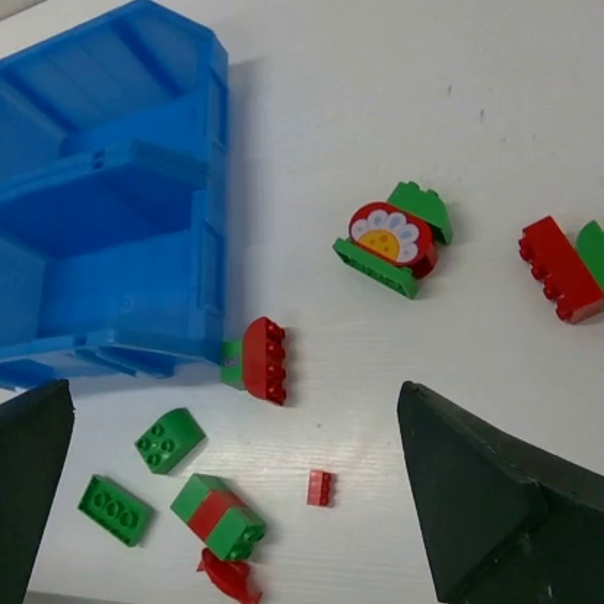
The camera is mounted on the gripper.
Sweeping across the picture rightward, which of the long green lego near (419,202) or the green brick near (114,508) gets touched first?
[A] the green brick
[B] the long green lego
A
Which way, left or right, should the view swing so the shot moves off the green brick near (114,508) and onto the square green lego near (239,530)?
[A] left
[B] right
B
If the long green lego near (419,202) slid into the square green lego near (239,530), which way would the square green lego near (239,530) get knocked from the camera's view, left or right?
[A] right
[B] left
B
